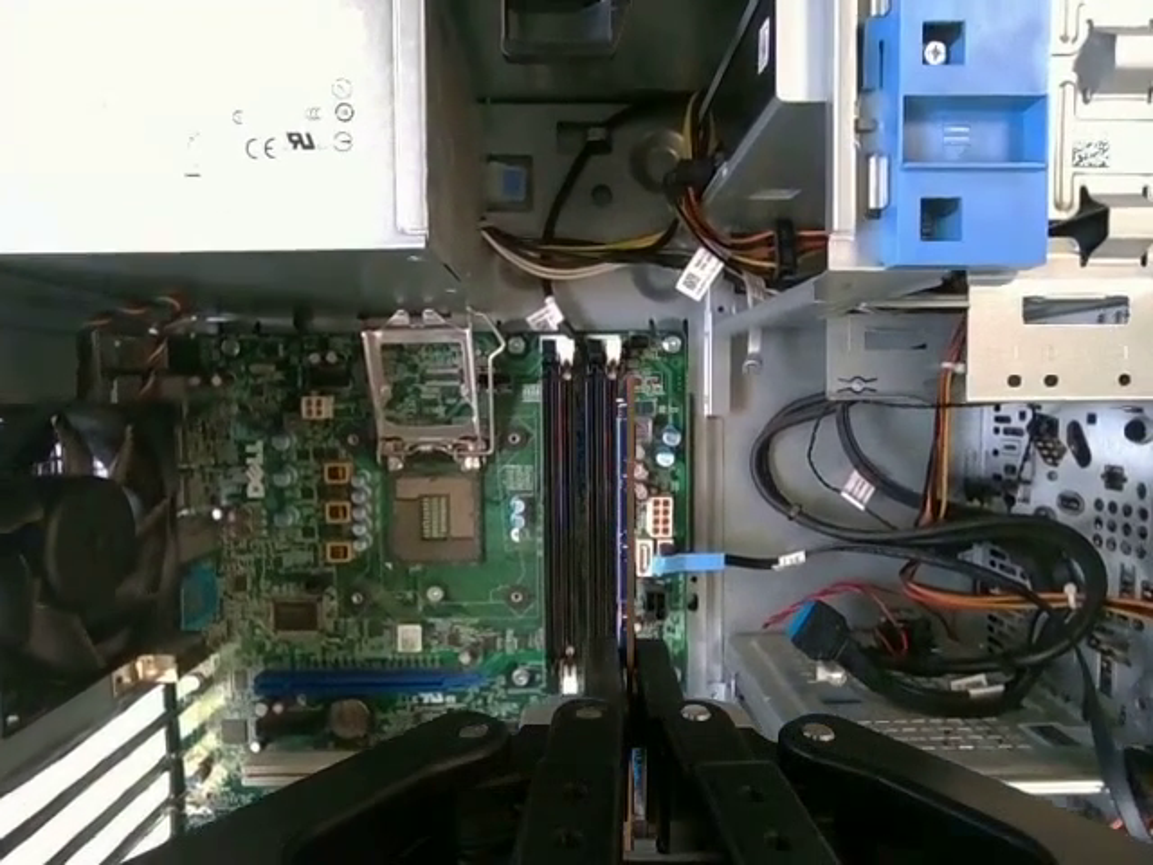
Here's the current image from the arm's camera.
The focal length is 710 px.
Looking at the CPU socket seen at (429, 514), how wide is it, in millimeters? Probably around 41 millimeters.
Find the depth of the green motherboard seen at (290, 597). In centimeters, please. That's 33.2 centimeters.
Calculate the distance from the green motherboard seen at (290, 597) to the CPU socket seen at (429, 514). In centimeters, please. Estimated: 7.6 centimeters.
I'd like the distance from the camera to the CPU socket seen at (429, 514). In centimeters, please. It's roughly 33.0 centimeters from the lens.
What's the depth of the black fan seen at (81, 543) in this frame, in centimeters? Its depth is about 22.8 centimeters.
